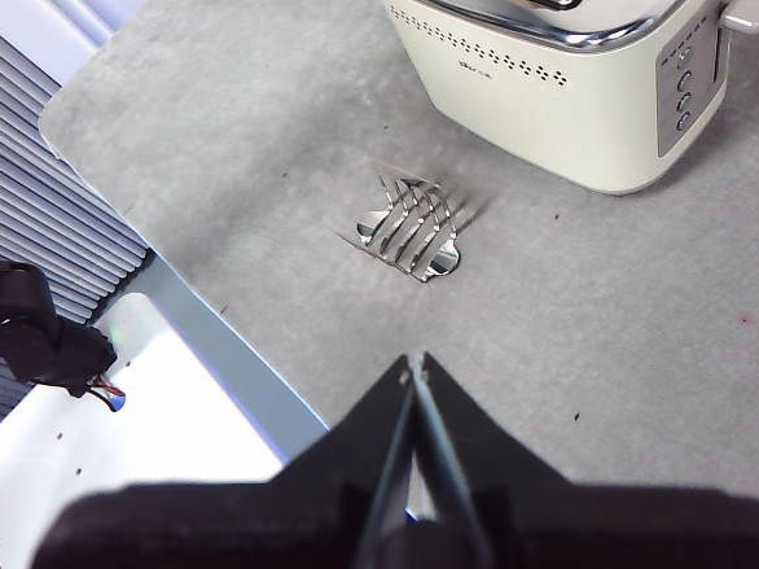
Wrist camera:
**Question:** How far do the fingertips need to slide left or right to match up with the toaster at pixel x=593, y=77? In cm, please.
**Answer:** 10.5 cm right.

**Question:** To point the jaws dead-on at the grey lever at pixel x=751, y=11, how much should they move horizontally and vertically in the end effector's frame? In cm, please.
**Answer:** 20.1 cm right, 8.2 cm up.

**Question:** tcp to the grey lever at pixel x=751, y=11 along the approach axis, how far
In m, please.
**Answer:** 0.275 m.

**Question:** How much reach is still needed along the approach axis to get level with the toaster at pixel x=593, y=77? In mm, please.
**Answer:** 258 mm.

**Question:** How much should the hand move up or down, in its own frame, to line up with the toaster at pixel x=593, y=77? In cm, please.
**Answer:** 4.5 cm up.

